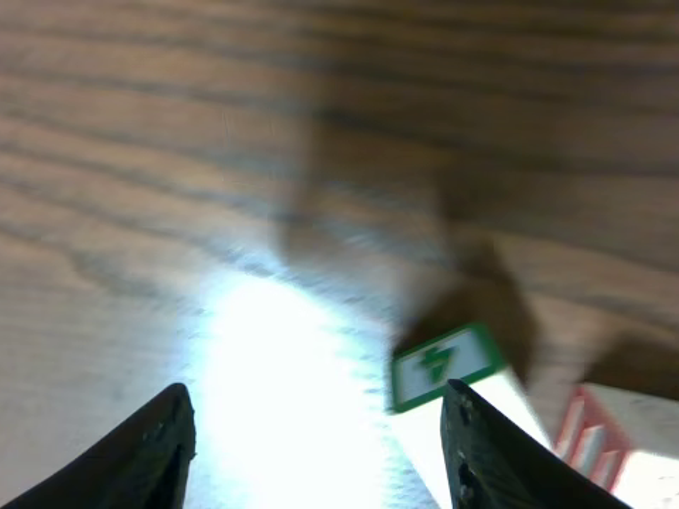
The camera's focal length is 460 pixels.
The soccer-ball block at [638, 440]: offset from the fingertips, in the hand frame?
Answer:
It needs 78 mm right, 14 mm down and 8 mm forward.
